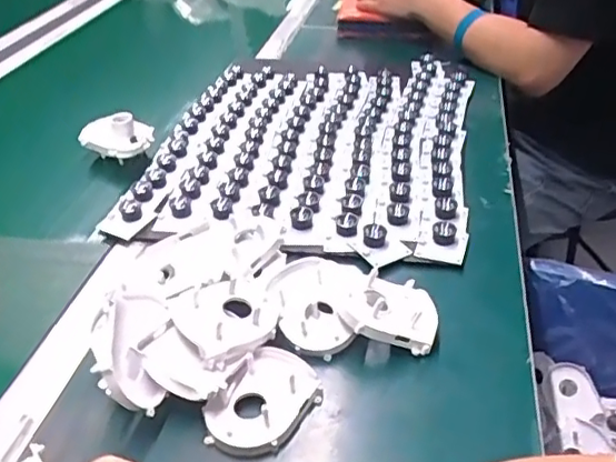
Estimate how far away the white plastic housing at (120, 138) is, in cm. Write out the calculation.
Opposite edges: (91, 121), (147, 153)
True size ~ 7.5 cm
Size in the image = sqrt((147 - 91)**2 + (153 - 121)**2) = 64 px
Focal length ~ 620 px
Depth = focal length * true size / size in the image = 620 * 7.5 / 64 = 72.7 cm
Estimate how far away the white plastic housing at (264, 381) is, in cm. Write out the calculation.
Opposite edges: (304, 360), (219, 449)
True size ~ 8.9 cm
Size in the image = sqrt((304 - 219)**2 + (449 - 360)**2) = 123 px
Depth = focal length * true size / size in the image = 620 * 8.9 / 123 = 44.9 cm
